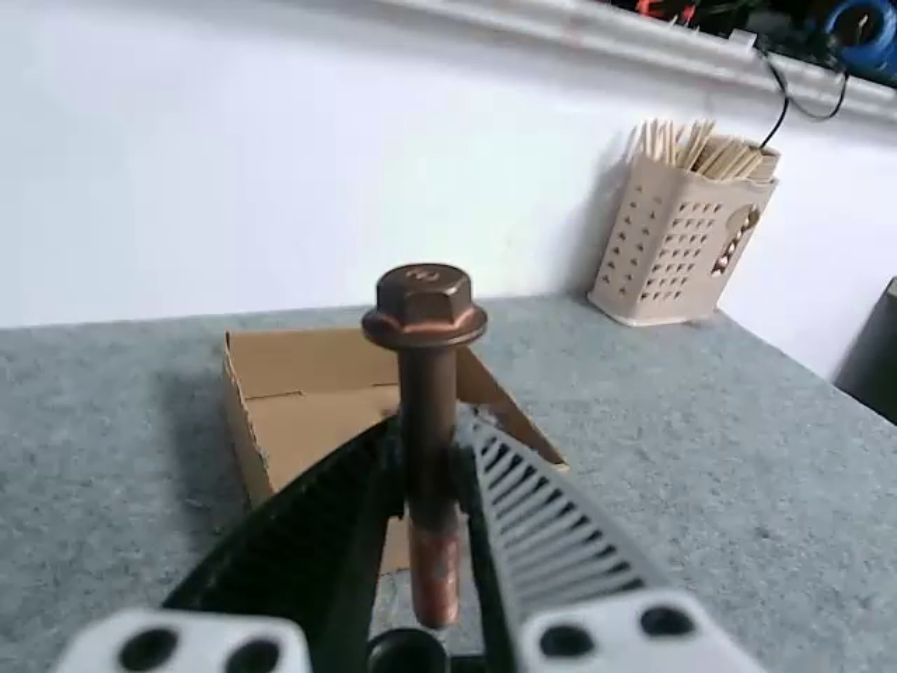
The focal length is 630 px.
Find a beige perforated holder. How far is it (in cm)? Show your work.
Pixel: (683, 227)
Opposite edges: (654, 324), (703, 178)
Span in the image = sqrt((703 - 654)**2 + (324 - 178)**2) = 154 px
Real span ~ 15.2 cm
Distance = focal length * real span / span in the image = 630 * 15.2 / 154 = 62.2 cm
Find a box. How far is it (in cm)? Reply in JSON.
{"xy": [306, 389], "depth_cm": 41.2}
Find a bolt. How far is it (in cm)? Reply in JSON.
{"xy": [425, 316], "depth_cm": 10.0}
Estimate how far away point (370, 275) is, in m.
0.531
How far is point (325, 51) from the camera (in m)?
0.418
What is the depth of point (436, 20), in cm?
44.3
